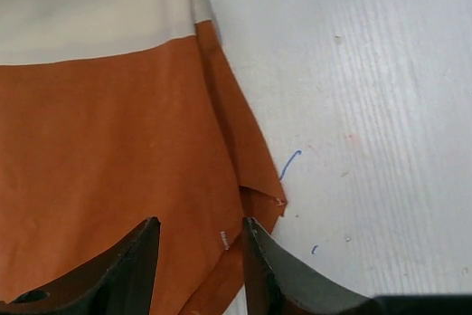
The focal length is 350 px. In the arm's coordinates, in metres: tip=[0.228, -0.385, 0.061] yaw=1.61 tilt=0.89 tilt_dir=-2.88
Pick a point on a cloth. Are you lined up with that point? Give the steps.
Cloth: pixel (121, 122)
Going straight down, the gripper lands at: (221, 215)
Gap right in the picture ≈ -0.059 m
Gap up in the picture ≈ 0.049 m
Picture right, in the arm's axes = (cos(yaw), sin(yaw)) = (cos(1.61), sin(1.61)) = (-0.039, 0.999)
Picture up, in the arm's axes = (-sin(yaw), cos(yaw)) = (-0.999, -0.039)
Move = gap right × picture right + gap up × picture up = -0.059 × (-0.039, 0.999) + 0.049 × (-0.999, -0.039) = (-0.047, -0.061) m
Target = tip + move = (0.228, -0.385) + (-0.047, -0.061) = (0.181, -0.446) m
Length of the move = √((-0.047)² + (-0.061)²) = 0.077 m
Lined up (within 0.02 m)? 0.077 ≥ 0.02, so no
